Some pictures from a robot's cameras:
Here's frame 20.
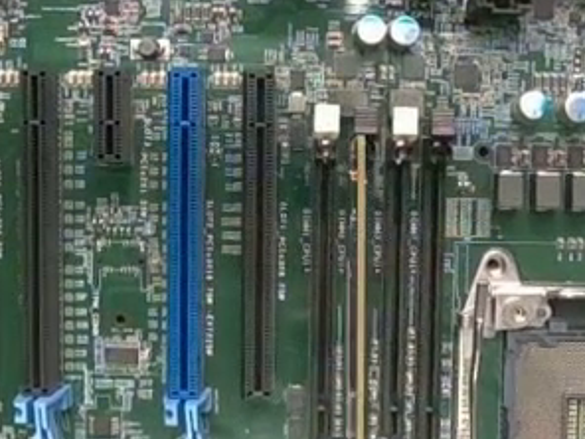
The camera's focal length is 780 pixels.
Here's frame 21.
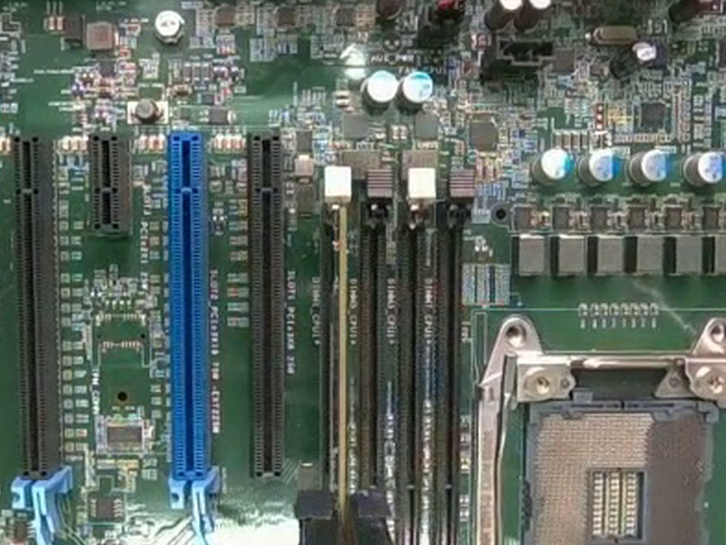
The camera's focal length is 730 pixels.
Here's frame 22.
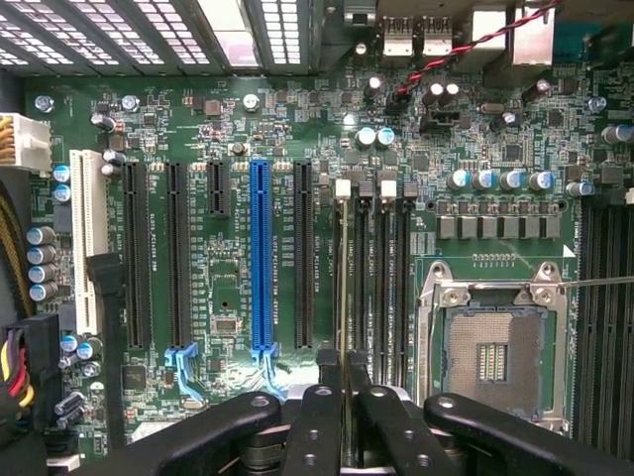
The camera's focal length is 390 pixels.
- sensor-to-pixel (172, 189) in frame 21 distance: 18.3 cm
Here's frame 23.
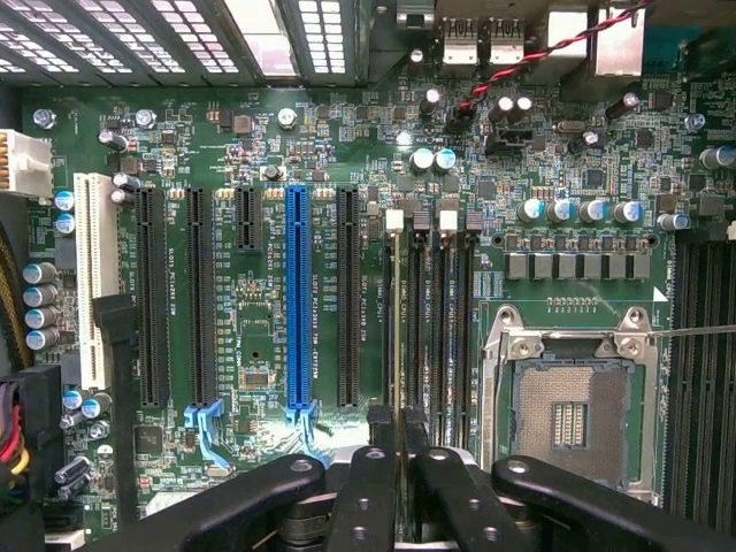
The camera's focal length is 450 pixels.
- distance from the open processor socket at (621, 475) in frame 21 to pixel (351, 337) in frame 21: 8.5 cm
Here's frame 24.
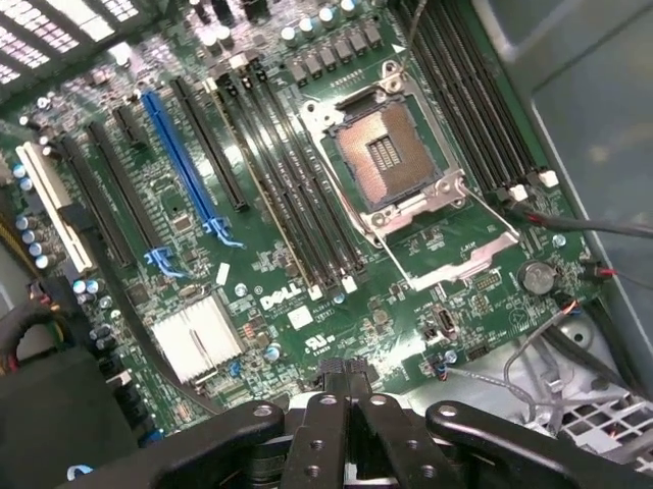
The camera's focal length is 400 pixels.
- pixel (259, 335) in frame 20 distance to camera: 22.2 cm
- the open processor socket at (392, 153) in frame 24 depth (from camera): 25.4 cm
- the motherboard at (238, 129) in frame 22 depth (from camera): 19.1 cm
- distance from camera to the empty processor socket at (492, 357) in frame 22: 19.7 cm
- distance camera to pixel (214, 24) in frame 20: 22.0 cm
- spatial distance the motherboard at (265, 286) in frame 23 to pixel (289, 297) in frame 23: 1.5 cm
